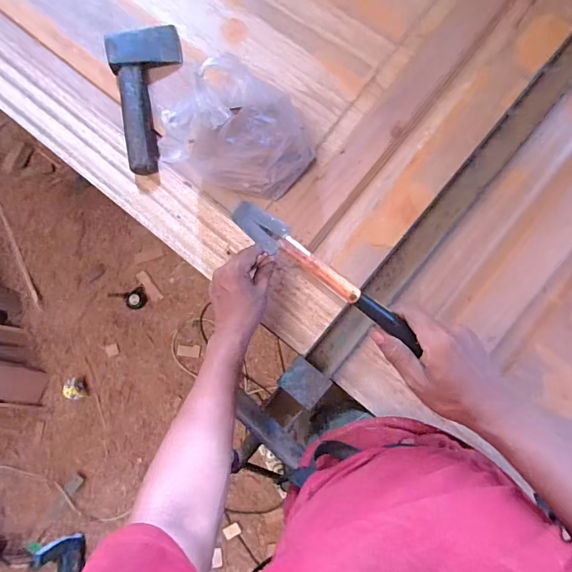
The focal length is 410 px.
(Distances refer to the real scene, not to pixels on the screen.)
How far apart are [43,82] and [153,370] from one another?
3.431 ft

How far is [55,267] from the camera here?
1523 mm

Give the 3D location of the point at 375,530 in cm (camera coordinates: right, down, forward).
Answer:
(5.6, 15.2, 25.8)

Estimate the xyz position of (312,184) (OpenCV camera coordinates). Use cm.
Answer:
(4.3, -16.1, 66.1)

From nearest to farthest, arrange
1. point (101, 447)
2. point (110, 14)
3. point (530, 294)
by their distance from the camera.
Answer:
1. point (530, 294)
2. point (110, 14)
3. point (101, 447)

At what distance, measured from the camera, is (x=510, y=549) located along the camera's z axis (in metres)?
0.259

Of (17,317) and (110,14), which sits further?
(17,317)

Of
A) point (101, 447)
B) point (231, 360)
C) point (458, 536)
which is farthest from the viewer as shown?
point (101, 447)

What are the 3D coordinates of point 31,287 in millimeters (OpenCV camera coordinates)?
(-966, 6, 1570)

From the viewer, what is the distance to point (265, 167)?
60.5 cm

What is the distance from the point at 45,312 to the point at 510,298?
1.557 meters

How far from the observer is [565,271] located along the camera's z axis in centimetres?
62.2

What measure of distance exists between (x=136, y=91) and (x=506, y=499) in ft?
2.434

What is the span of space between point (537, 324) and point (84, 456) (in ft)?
5.376

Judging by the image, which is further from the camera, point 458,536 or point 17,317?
point 17,317

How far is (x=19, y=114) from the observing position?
722 millimetres

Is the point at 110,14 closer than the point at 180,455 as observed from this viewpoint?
No

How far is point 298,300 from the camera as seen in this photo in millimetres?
631

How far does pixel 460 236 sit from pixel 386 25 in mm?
373

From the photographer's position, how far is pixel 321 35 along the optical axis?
696 mm

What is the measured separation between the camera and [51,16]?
2.469ft

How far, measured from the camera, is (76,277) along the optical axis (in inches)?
60.62

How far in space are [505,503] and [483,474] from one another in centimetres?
5.2
